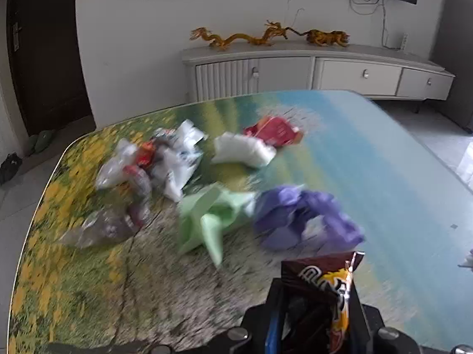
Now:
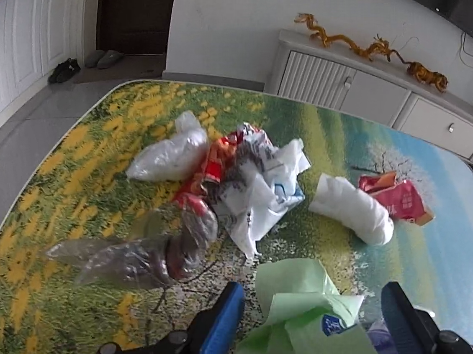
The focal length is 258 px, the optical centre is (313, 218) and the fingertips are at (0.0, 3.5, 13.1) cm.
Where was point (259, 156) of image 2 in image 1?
[165, 140]
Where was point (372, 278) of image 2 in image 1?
[265, 186]
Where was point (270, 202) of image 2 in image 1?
[177, 161]
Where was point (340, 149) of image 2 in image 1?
[234, 120]
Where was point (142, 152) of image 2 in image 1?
[100, 171]
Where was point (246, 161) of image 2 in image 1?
[159, 147]
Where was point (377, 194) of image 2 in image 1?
[257, 135]
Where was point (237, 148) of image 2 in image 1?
[154, 144]
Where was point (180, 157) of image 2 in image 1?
[124, 164]
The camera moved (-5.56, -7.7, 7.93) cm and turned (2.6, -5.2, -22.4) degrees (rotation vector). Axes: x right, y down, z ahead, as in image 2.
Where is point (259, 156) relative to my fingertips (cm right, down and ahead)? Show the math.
In image 1: (165, 140)
Lens distortion: too large to triangulate
Depth by eye ≈ 15.9 cm
Right of the camera ≈ -3.4 cm
Down from the camera ≈ -4.0 cm
From the fingertips = (right, down, depth) − fingertips = (-3.4, -4.0, 15.9) − (0.0, 3.5, 13.1) = (-3.4, -7.5, 2.8) cm
Is that point where the fingertips would close? no
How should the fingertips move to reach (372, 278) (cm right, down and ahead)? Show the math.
In image 1: (265, 186)
Lens distortion: small
Corrected for the turn = (265, 186) rotated by (-2.6, 5.2, 22.4) degrees = (302, 187)
Parallax in y = 187 − 278 = -91 px
Pixels from centre = 187 − 218 = -31 px
Depth = (focal length × move down − pixels from centre × move ahead) ÷ parallax = (258 × (-7.7) − (-31) × 7.93) ÷ (-91) = (-1986.6 − (-245.83)) ÷ (-91) = -1740.77 ÷ (-91) = 19.1 cm
Right of the camera ≈ 4.5 cm
Down from the camera ≈ 4.7 cm
From the fingertips = (right, down, depth) − fingertips = (4.5, 4.7, 19.1) − (0.0, 3.5, 13.1) = (4.5, 1.2, 6.0) cm
Is that point where the fingertips would close? no
